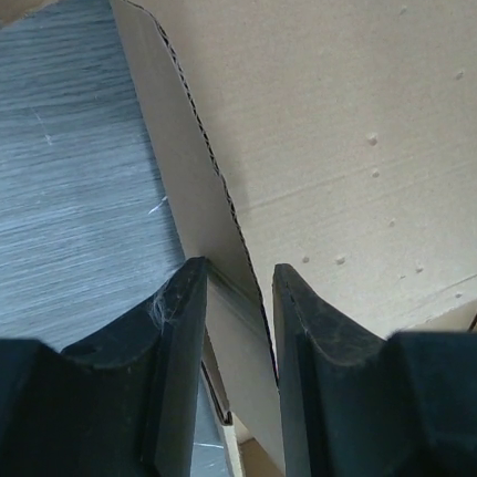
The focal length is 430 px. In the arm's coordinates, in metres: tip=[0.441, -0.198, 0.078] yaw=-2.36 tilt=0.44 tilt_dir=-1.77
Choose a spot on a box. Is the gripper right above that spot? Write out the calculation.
Box: at (370, 114)
Where the gripper would land: (235, 262)
Error right in the image ≈ 0.072 m
Error up in the image ≈ 0.029 m
Image right, in the arm's axes = (cos(yaw), sin(yaw)) = (cos(-2.36), sin(-2.36)) = (-0.710, -0.704)
Image up, in the arm's axes = (-sin(yaw), cos(yaw)) = (0.704, -0.710)
Move = error right · image right + error up · image up = 0.072 · (-0.710, -0.704) + 0.029 · (0.704, -0.710) = (-0.031, -0.071) m
Target = tip + move = (0.441, -0.198) + (-0.031, -0.071) = (0.410, -0.269) m
Distance to move = √((-0.031)² + (-0.071)²) = 0.077 m
Lined up (within 0.02 m)? 0.077 ≥ 0.02, so no
